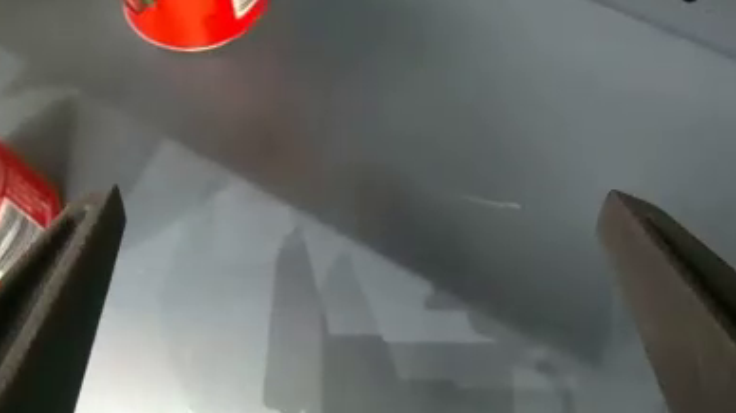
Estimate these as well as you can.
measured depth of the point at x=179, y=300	9.3 in.
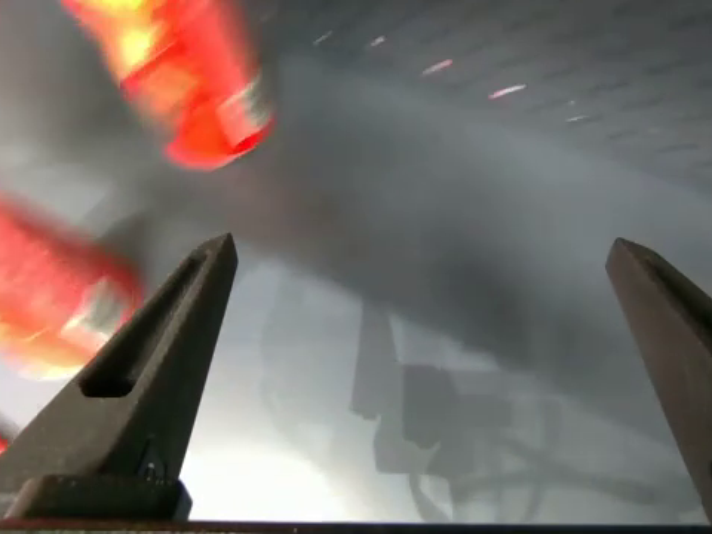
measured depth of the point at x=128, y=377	3.4 in.
